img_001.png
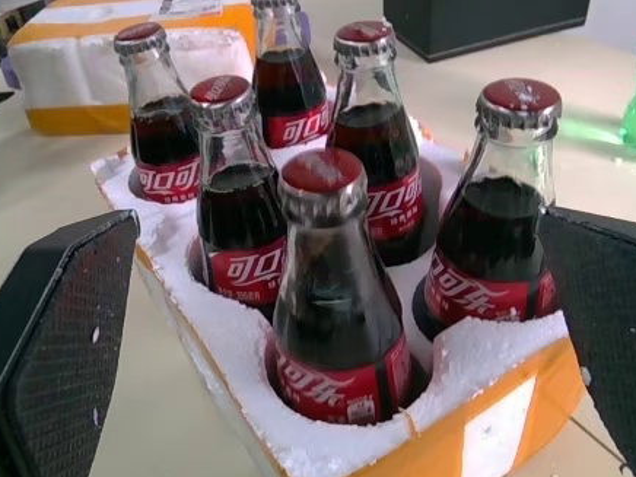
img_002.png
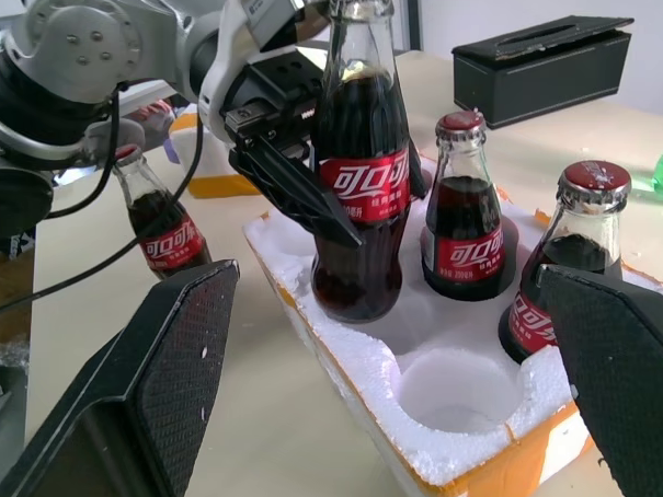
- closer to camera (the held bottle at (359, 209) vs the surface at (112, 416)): surface at (112, 416)
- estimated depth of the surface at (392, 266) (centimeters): 24.1
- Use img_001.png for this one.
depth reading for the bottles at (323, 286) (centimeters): 19.0
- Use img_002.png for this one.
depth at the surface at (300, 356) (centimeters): 35.8
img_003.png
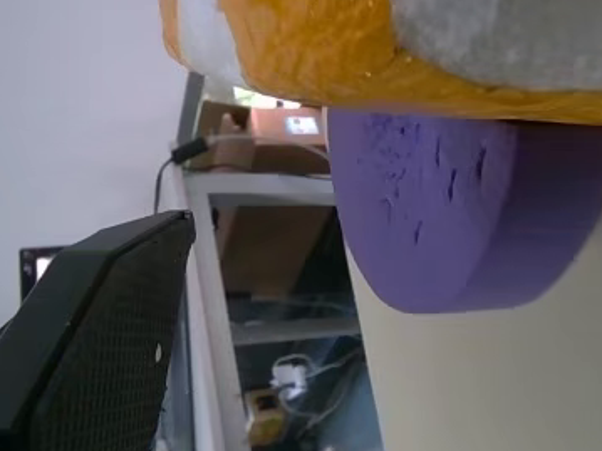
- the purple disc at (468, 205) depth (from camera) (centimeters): 11.6
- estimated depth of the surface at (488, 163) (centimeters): 10.8
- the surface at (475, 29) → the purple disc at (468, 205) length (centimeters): 5.8
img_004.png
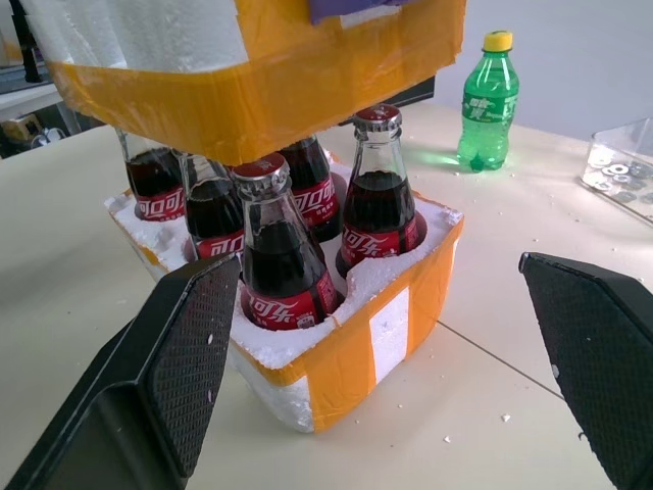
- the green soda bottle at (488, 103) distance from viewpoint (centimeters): 47.1
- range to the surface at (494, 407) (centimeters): 26.7
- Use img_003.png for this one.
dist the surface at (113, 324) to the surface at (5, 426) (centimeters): 1.7
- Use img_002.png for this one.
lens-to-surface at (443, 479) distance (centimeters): 17.9
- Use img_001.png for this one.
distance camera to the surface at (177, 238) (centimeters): 28.9
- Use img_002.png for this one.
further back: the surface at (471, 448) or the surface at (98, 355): surface at (471, 448)
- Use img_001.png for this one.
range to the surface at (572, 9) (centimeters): 67.0
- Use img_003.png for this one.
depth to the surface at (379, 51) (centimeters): 6.4
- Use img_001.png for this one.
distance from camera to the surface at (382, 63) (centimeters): 25.1
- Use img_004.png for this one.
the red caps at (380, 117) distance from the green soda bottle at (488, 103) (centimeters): 31.4
